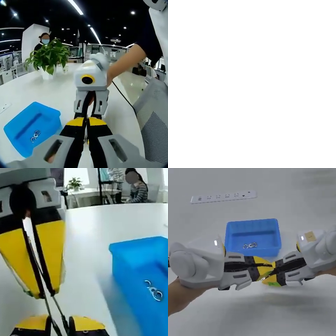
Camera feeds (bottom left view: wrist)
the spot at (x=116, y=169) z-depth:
206.6 cm
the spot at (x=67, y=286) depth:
20.7 cm
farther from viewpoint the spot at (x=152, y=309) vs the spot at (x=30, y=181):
the spot at (x=30, y=181)
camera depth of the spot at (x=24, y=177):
12.1 cm
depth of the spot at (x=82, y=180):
402.3 cm
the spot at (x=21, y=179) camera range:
12.1 cm
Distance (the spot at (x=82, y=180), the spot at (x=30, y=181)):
451.7 cm
